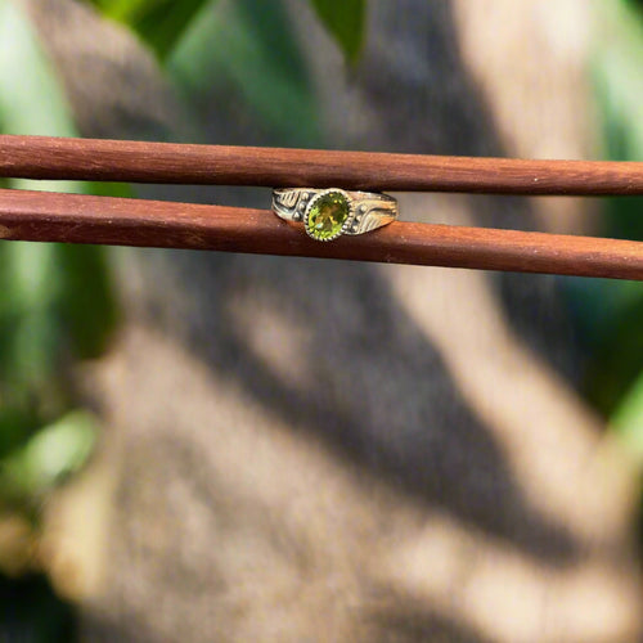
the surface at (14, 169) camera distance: 17.6 cm.
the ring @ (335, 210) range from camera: 17.8 cm.
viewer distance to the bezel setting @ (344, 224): 17.8 cm.
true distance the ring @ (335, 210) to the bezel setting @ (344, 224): 0.3 cm.
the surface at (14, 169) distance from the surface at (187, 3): 7.5 cm.
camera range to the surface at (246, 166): 18.0 cm.
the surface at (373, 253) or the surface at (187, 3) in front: The surface at (373, 253).
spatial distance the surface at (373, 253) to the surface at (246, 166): 2.5 cm.
